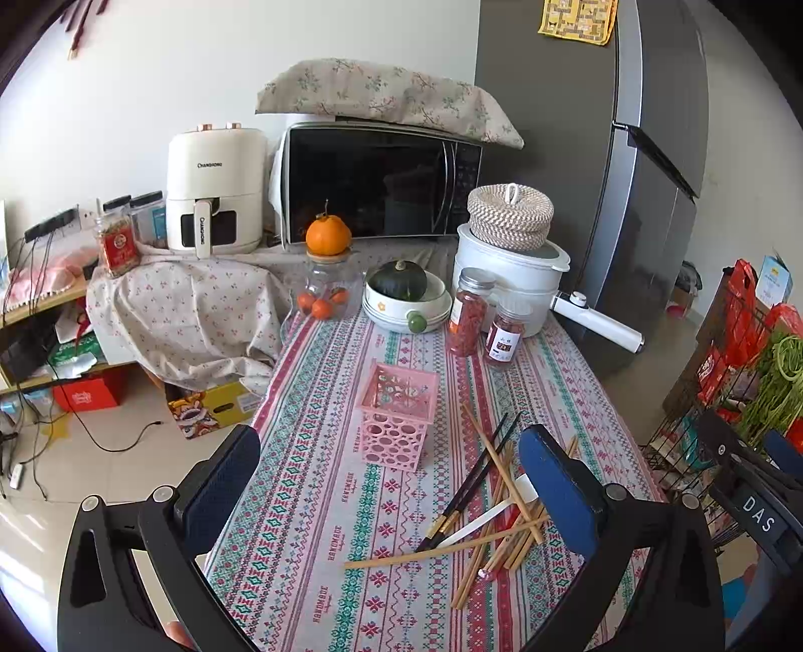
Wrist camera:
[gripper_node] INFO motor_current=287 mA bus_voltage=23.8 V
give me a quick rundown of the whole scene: A home dining area with a cloth-covered table holding a pink basket, a loose pile of chopsticks, jars, bowls and a white electric pot. Behind it are a microwave, a white air fryer and a tall grey fridge. Dark gripper jaws with blue pads reach in from the bottom of the frame.
Measure the width of the pink perforated holder @ (399, 417) from the image. 7.0 cm
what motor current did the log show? 287 mA
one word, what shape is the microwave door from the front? Rectangular
How long is the green squash @ (404, 296) physically? 11.7 cm
From the camera's point of view, is the patterned tablecloth @ (321, 482) or the green squash @ (404, 296) farther away? The green squash
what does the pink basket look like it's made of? Plastic, by the look of it
